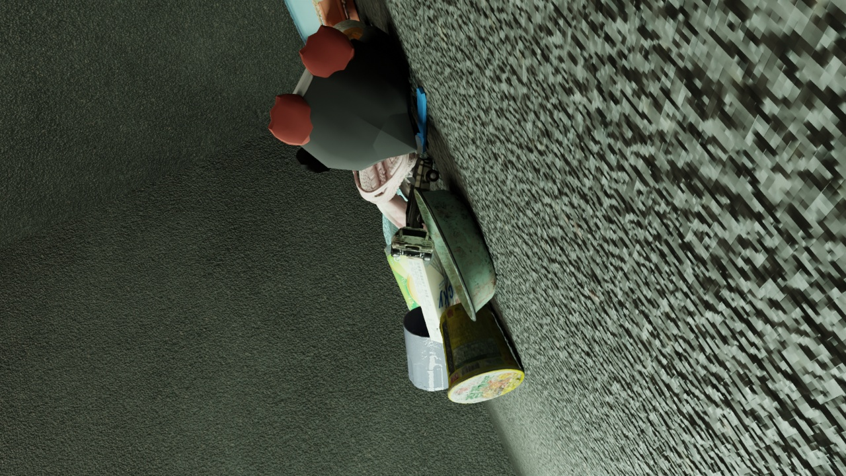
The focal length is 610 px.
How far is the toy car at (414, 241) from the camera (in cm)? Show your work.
Opposite edges: (389, 246), (433, 246)
True size ≈ 5.1 cm
Apparent size = 433 − 389 = 44 px
Distance = focal length × true size ÷ apparent size = 610 × 5.1 ÷ 44 = 70.7 cm
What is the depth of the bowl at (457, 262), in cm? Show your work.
Opposite edges: (419, 189), (474, 321)
True size ≈ 15.4 cm
Apparent size = √((474 − 419)² + (321 − 189)²) = 143 px
Distance = focal length × true size ÷ apparent size = 610 × 15.4 ÷ 143 = 65.7 cm
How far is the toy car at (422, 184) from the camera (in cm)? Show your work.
Opposite edges: (430, 157), (408, 227)
True size ≈ 8.9 cm
Apparent size = √((430 − 408)² + (227 − 157)²) = 73 px
Distance = focal length × true size ÷ apparent size = 610 × 8.9 ÷ 73 = 74.4 cm
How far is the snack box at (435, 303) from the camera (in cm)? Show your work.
Opposite edges: (411, 257), (442, 342)
True size ≈ 12.3 cm
Apparent size = √((442 − 411)² + (342 − 257)²) = 90 px
Distance = focal length × true size ÷ apparent size = 610 × 12.3 ÷ 90 = 83.4 cm
